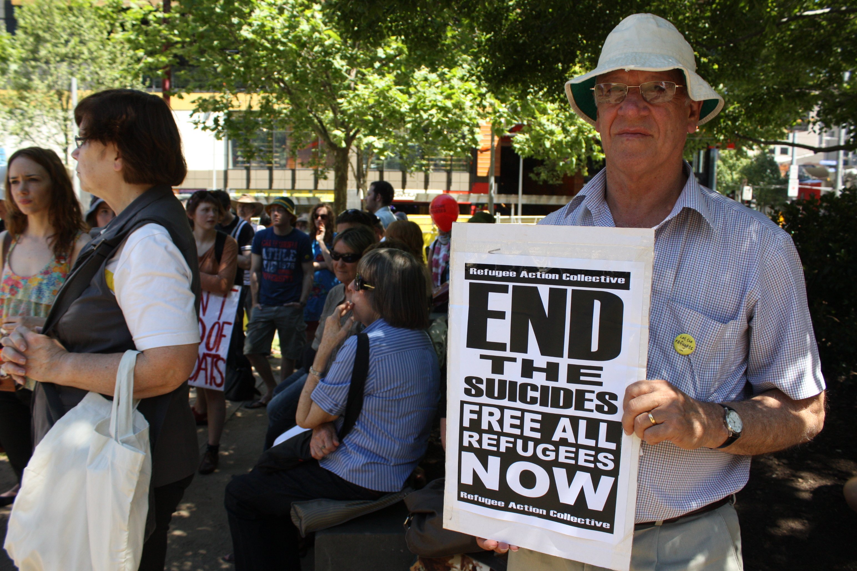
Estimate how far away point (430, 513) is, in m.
2.355
